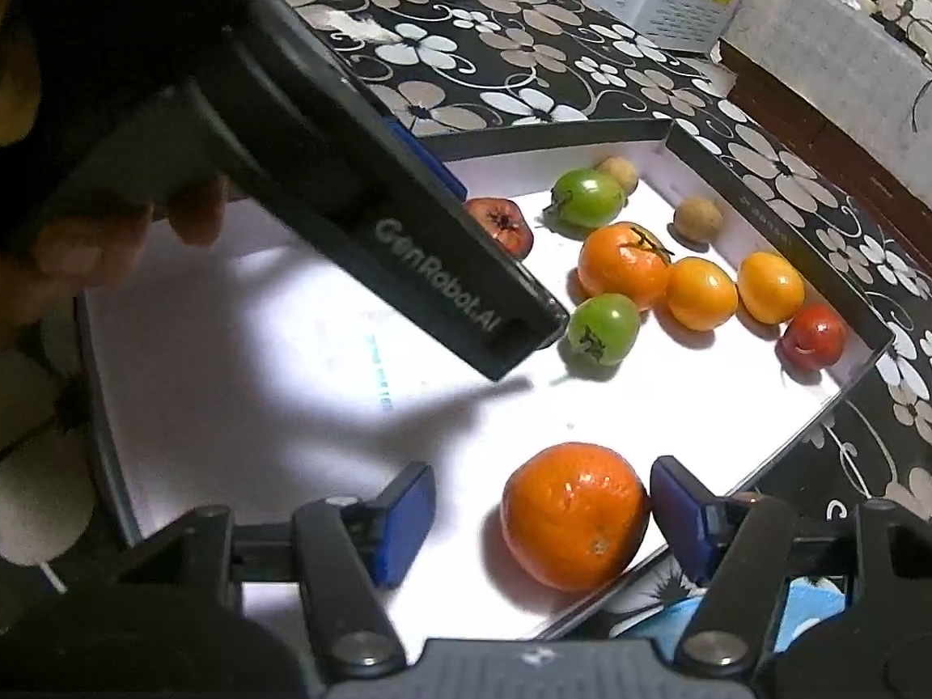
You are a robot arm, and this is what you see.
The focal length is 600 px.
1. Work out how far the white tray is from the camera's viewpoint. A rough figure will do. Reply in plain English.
It's 18 centimetres away.
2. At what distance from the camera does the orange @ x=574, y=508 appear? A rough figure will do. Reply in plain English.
Looks like 14 centimetres.
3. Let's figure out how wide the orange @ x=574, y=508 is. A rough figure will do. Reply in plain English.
Just about 4 centimetres.
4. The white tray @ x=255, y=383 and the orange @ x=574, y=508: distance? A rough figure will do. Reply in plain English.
11 centimetres or so.
